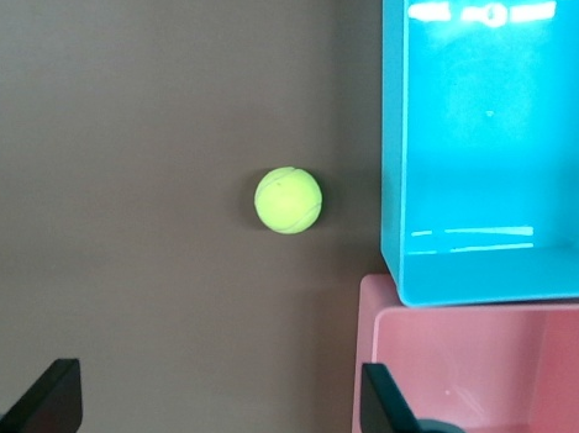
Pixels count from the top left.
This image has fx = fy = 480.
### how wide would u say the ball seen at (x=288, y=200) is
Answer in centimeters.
6.6 centimeters or so.

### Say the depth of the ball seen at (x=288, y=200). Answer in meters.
0.445 meters or so.

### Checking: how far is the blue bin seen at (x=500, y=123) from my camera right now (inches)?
Roughly 19.5 inches.

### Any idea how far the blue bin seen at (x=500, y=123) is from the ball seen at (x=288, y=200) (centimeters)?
About 24.4 centimeters apart.

